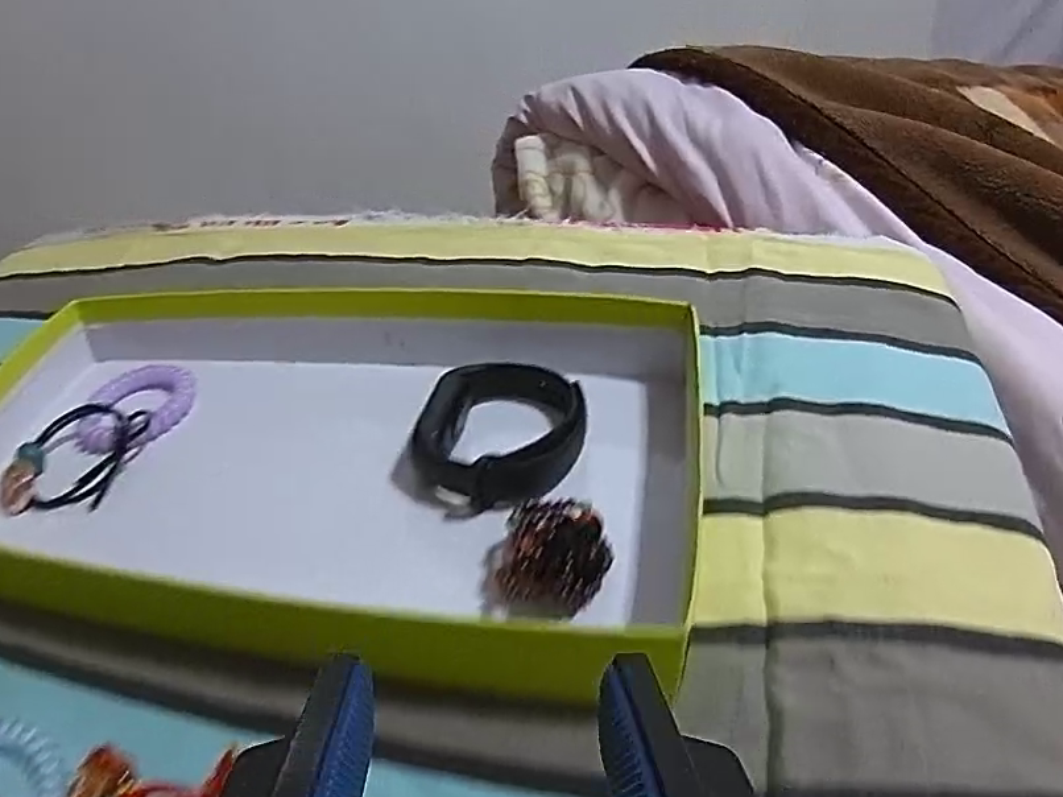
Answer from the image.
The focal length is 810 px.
Operator: Taking the lime-green box @ [276, 502] as the fixed target, in which direction, right or left, must the green box @ [503, 657] travel within the frame?
Robot: left
Operator: In terms of width, is the black wristband larger than 3 centimeters?
Robot: Yes
Operator: Moving the lime-green box @ [276, 502] toward the black wristband: is that a move to the left or to the right in this view?
Robot: right
Operator: Which vertical direction in the image is the black wristband from the green box @ [503, 657]? Answer up or down.
Robot: up
Operator: The lime-green box @ [276, 502] remains still. In the picture, must the green box @ [503, 657] travel down or up to get to it?
Robot: up
